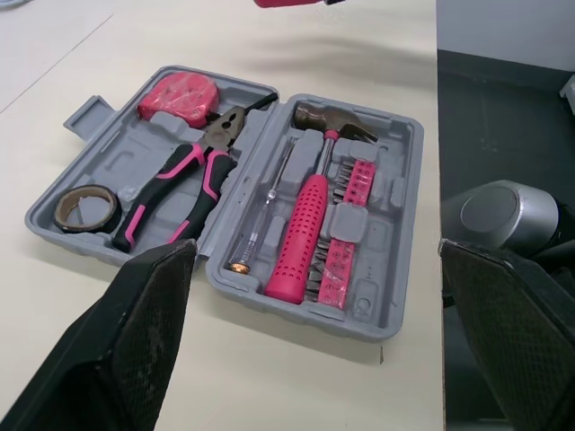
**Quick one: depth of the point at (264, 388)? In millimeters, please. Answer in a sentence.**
From the viewpoint of this photo, the point at (264, 388) is 191 mm away.

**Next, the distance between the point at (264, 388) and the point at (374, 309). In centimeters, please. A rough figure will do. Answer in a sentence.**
The distance of the point at (264, 388) from the point at (374, 309) is about 8 cm.

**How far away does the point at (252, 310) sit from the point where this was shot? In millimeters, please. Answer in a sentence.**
The point at (252, 310) lies at roughly 214 mm from the camera.

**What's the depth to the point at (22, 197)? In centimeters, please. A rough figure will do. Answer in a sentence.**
Relative to the camera, the point at (22, 197) sits at a depth of 26 cm.

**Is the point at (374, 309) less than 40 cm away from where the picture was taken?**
Yes.

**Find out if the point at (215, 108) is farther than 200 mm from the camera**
Yes.

